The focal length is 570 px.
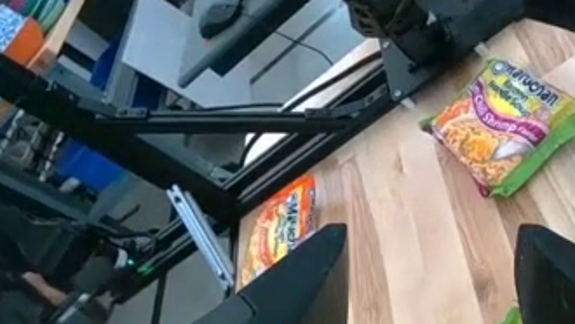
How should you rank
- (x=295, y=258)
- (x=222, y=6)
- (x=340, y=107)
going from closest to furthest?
(x=295, y=258), (x=340, y=107), (x=222, y=6)

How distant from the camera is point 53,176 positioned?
124.53 inches

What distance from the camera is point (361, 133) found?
71.9 cm

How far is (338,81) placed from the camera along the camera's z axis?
0.814m

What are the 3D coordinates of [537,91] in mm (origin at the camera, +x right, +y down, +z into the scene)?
(230, -65, 486)

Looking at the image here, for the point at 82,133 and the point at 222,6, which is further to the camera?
the point at 222,6

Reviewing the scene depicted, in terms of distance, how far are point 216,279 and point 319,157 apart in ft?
0.769

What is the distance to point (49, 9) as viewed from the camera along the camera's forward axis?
2542mm

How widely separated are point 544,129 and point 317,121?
33.0 centimetres

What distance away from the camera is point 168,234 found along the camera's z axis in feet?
3.085

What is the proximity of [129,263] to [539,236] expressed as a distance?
0.916 metres

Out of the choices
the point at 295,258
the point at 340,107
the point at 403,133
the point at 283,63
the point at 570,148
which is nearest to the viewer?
the point at 295,258

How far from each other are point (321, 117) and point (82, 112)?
11.19 inches

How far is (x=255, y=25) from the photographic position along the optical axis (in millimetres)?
1091

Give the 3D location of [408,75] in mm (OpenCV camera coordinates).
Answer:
(148, -105, 669)

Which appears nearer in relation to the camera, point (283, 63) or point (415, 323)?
point (415, 323)

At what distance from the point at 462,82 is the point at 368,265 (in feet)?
0.767

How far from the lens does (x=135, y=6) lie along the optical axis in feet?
10.488

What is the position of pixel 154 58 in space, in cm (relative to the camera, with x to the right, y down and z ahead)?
(-63.3, -50.7, 286.4)

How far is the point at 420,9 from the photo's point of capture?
0.620 meters

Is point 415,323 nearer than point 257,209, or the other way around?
point 415,323

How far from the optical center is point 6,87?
0.667 meters

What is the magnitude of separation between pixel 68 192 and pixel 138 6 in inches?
41.42
